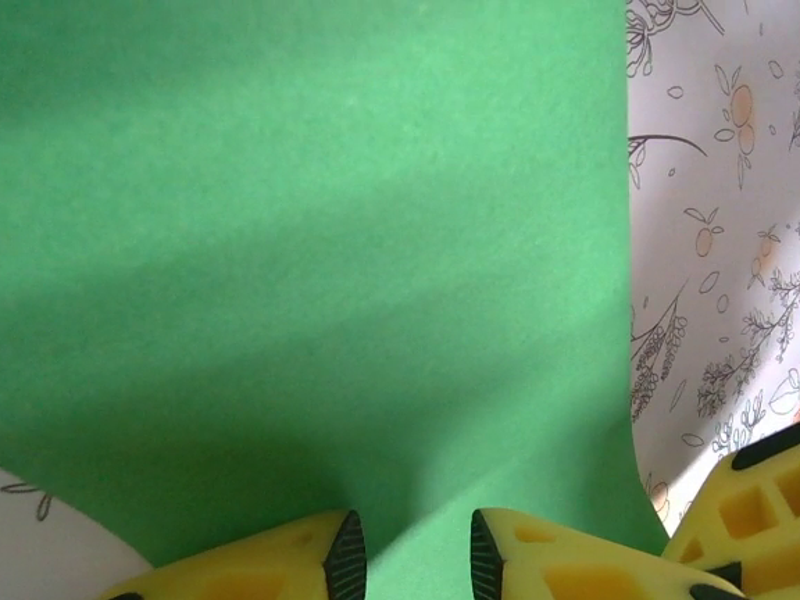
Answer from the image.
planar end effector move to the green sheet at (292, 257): Left 0.018 meters, up 0.047 meters
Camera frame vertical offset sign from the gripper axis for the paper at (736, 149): Up
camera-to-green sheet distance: 0.079 meters
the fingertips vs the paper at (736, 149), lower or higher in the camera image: Lower
